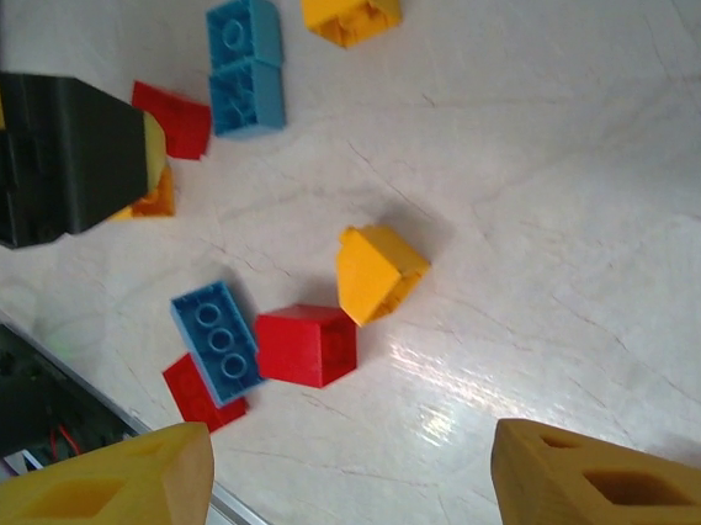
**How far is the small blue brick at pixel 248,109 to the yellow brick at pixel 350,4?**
3.3 in

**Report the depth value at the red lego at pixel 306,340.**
8.8 in

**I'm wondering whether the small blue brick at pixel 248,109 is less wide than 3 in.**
yes

